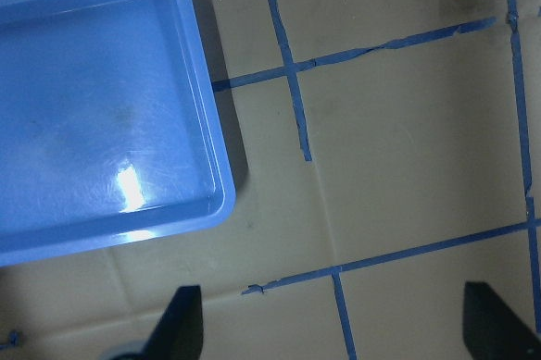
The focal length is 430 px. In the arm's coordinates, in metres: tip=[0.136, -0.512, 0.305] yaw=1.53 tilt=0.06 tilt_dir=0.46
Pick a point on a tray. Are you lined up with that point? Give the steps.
Tray: pixel (101, 110)
Spot straight below the gripper: (301, 149)
Error right in the picture ≈ -0.208 m
Error up in the picture ≈ 0.047 m
Picture right, in the arm's axes = (cos(yaw), sin(yaw)) = (cos(1.53), sin(1.53)) = (0.041, 0.999)
Picture up, in the arm's axes = (-sin(yaw), cos(yaw)) = (-0.999, 0.041)
Move = error right × picture right + error up × picture up = -0.208 × (0.041, 0.999) + 0.047 × (-0.999, 0.041) = (-0.055, -0.206) m
Goal = tip + move = (0.136, -0.512) + (-0.055, -0.206) = (0.081, -0.718) m
Length of the move = √((-0.055)² + (-0.206)²) = 0.213 m
Lined up (within 0.02 m)? 0.213 ≥ 0.02, so no
